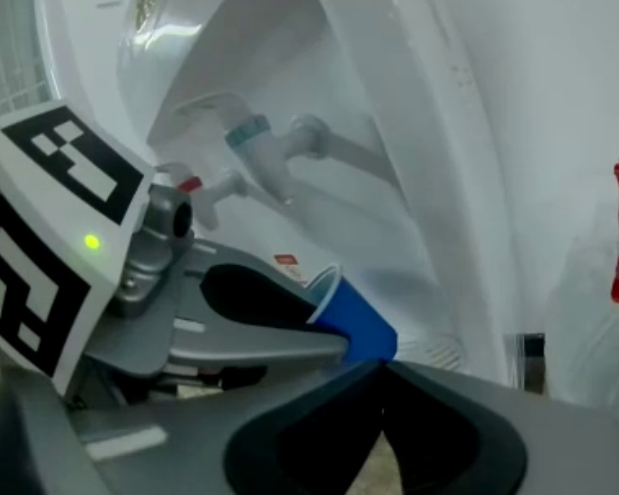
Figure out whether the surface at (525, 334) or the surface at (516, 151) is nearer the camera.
The surface at (516, 151).

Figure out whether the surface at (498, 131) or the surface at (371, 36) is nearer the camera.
The surface at (371, 36).

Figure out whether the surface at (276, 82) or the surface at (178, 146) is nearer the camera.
The surface at (276, 82).

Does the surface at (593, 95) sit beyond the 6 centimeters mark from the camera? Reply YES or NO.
YES.

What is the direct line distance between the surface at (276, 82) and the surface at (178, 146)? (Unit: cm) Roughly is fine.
13 centimeters.

